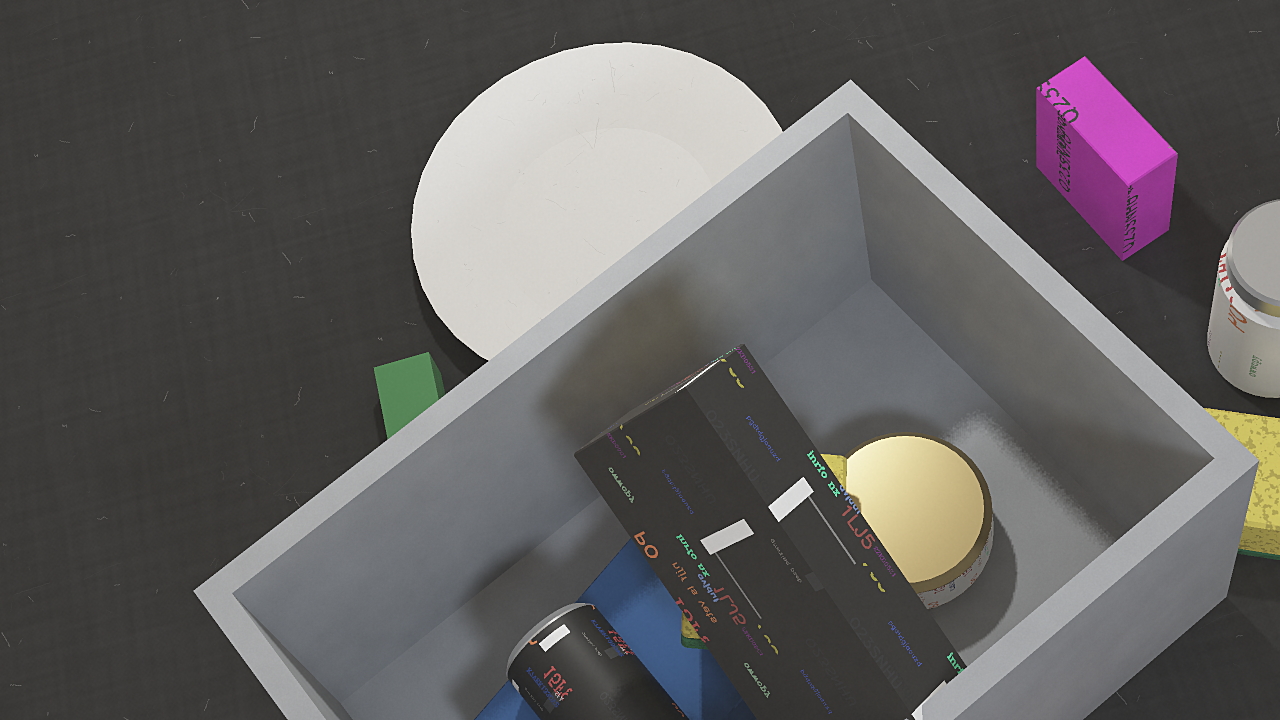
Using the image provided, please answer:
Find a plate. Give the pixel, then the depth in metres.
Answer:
(570, 178), 1.205 metres

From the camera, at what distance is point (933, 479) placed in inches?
41.58

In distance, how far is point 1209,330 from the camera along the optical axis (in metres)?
1.085

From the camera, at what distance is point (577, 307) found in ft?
3.210

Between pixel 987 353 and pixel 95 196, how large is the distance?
533 mm

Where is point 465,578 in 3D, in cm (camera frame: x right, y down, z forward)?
(-8.8, 11.0, 108.5)

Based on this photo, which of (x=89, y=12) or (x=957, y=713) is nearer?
(x=957, y=713)

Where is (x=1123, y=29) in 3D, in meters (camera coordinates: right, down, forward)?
(0.267, -0.183, 1.193)

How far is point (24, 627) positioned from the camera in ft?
3.752

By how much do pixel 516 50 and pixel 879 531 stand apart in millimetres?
383

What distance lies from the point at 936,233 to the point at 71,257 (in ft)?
1.708

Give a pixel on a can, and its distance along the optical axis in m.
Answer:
(924, 510), 1.050 m

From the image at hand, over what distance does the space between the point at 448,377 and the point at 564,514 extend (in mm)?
113

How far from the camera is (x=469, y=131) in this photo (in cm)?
121.2

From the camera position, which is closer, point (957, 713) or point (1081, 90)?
point (957, 713)

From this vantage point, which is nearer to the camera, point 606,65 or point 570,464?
point 570,464

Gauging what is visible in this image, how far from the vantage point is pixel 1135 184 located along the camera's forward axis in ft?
3.495

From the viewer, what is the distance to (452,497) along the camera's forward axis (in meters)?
1.015

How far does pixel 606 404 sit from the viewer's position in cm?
105.0
